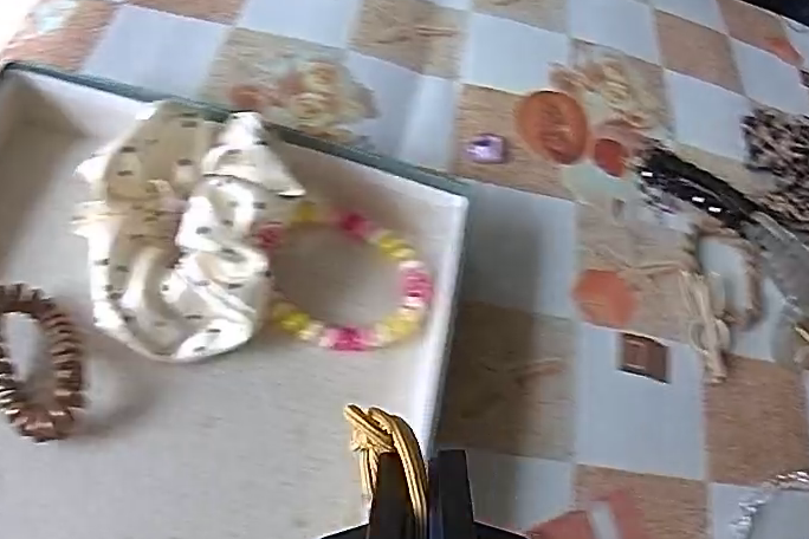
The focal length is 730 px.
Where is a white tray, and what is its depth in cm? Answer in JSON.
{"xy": [178, 513], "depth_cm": 23.0}
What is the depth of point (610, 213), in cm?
35.4
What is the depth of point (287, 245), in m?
0.295
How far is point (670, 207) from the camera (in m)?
0.366
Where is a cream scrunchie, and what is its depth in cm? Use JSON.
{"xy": [183, 194], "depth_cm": 26.0}
